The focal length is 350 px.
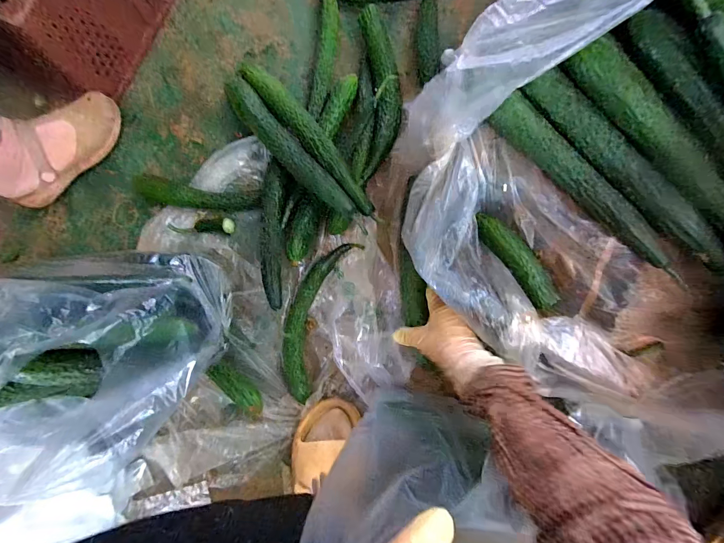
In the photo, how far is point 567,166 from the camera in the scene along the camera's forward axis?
1.265ft

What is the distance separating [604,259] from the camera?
413mm

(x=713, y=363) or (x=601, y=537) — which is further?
(x=713, y=363)

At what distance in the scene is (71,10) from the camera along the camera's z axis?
51.4 centimetres

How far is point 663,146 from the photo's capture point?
352 mm

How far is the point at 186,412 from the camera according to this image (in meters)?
0.56

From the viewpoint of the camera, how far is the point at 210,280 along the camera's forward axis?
521mm

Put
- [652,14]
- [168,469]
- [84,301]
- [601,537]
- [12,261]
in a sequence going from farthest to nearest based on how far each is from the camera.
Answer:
[12,261], [168,469], [84,301], [652,14], [601,537]

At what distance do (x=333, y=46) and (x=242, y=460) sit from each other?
2.246ft

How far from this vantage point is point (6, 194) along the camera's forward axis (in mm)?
551

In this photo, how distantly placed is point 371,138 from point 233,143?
23.2 centimetres

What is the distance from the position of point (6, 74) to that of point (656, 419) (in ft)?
3.40

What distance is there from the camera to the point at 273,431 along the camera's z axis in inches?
21.42

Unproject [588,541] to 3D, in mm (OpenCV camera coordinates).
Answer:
(167, 200, 256)

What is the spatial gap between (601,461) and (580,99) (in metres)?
0.35

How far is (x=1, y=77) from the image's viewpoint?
550mm

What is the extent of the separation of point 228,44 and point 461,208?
51.9 cm

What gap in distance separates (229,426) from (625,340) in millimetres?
561

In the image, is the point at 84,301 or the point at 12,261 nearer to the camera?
the point at 84,301

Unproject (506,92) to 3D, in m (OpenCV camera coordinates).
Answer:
(0.145, -0.180, 0.348)

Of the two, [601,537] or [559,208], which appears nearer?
[601,537]

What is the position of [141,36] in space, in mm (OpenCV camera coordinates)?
(-380, -406, 597)

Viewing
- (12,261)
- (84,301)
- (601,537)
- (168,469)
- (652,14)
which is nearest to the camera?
(601,537)
